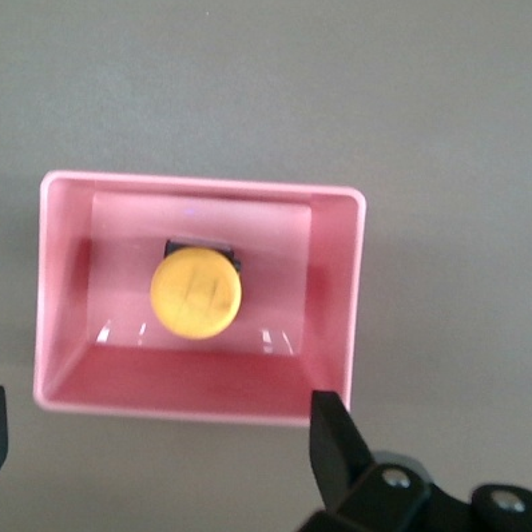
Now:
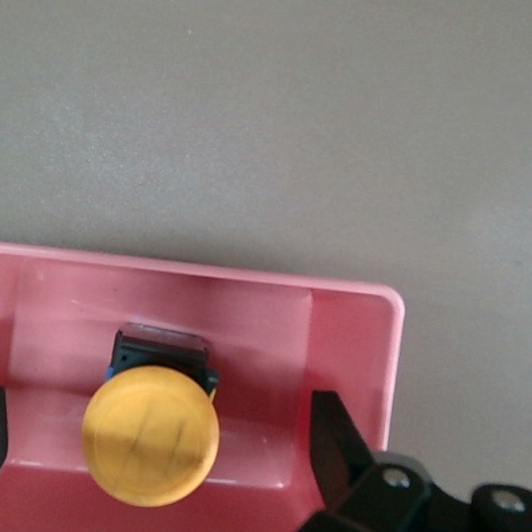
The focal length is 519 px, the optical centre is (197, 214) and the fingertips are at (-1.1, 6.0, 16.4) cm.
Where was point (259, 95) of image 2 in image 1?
[264, 59]
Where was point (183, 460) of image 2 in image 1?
[218, 305]
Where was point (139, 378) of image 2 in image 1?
[186, 255]
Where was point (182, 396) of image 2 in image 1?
[215, 263]
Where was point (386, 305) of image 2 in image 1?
[353, 202]
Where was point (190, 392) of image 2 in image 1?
[221, 261]
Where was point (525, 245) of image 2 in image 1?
[480, 164]
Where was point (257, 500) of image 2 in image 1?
[276, 362]
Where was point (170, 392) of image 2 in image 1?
[207, 262]
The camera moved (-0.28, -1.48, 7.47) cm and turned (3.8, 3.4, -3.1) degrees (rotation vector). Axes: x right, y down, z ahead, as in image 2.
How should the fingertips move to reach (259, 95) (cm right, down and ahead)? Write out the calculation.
In image 1: (264, 59)
Lens distortion: small
Without the rotation = (264, 59) rotated by (-3.8, -3.4, 3.1) degrees = (239, 100)
Shift in x = 239 - 259 = -20 px
Pixels from centre = 239 - 197 = 42 px
Depth = (focal length * move right - pixels from centre * move ahead) / shift = (519 * (-0.28) - 42 * 7.47) / (-20) = (-145.32 - 313.74) / (-20) = -459.06 / (-20) = 23.0 cm
Right of the camera = (x - centre x) * depth / focal length = (259 - 197) * 23.0 / 519 = 2.7 cm
Down from the camera = (y - centre y) * depth / focal length = (95 - 214) * 23.0 / 519 = -5.3 cm
From the fingertips = (right, down, depth) - fingertips = (2.7, -5.3, 23.0) - (-1.1, 6.0, 16.4) = (3.8, -11.3, 6.6) cm
Is that point where the fingertips would close? no
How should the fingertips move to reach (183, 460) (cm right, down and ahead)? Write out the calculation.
In image 1: (218, 305)
Lens distortion: small
Without the rotation = (218, 305) rotated by (-3.8, -3.4, 3.1) degrees = (181, 341)
Shift in y = 341 - 460 = -119 px
Pixels from centre = 341 - 214 = 127 px
Depth = (focal length * move down - pixels from centre * move ahead) / shift = (519 * (-1.48) - 127 * 7.47) / (-119) = (-768.12 - 948.69) / (-119) = -1716.81 / (-119) = 14.4 cm
Right of the camera = (x - centre x) * depth / focal length = (183 - 197) * 14.4 / 519 = -0.4 cm
Down from the camera = (y - centre y) * depth / focal length = (460 - 214) * 14.4 / 519 = 6.8 cm
From the fingertips = (right, down, depth) - fingertips = (-0.4, 6.8, 14.4) - (-1.1, 6.0, 16.4) = (0.7, 0.8, -2.0) cm
Is that point where the fingertips would close? yes
